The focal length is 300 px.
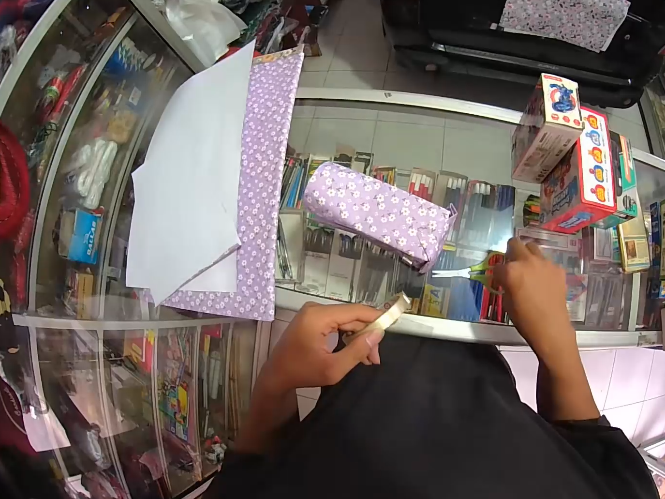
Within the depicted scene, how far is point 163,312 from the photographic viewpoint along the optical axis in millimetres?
937

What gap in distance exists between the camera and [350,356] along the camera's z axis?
0.274 m

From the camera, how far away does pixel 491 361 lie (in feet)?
1.179

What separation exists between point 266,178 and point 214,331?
0.915 meters

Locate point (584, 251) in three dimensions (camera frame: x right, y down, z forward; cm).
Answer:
(55.6, 1.6, 48.8)

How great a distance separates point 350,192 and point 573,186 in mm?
275

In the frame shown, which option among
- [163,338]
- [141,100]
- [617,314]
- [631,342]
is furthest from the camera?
[163,338]

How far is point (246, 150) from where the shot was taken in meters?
0.494

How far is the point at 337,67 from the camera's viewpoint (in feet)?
5.518

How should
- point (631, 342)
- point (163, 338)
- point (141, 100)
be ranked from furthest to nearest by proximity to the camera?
1. point (163, 338)
2. point (141, 100)
3. point (631, 342)

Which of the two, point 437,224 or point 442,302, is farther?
point 442,302

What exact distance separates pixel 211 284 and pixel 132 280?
22.9 centimetres

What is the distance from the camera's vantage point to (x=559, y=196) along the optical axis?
0.952ft

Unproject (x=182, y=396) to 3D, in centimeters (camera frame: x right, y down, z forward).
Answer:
(-60.5, 56.1, 94.0)

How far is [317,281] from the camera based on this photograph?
62.3 centimetres

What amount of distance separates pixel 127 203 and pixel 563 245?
1.233 metres

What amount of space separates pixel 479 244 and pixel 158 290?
64.4 cm

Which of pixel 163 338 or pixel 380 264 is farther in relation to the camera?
pixel 163 338

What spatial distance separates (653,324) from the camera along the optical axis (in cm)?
38.7

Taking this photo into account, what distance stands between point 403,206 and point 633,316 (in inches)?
17.35

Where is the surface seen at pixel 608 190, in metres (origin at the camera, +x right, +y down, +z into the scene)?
(0.310, -0.063, 0.223)

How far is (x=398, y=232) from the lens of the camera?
1.125 feet

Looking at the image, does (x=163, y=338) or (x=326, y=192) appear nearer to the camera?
(x=326, y=192)
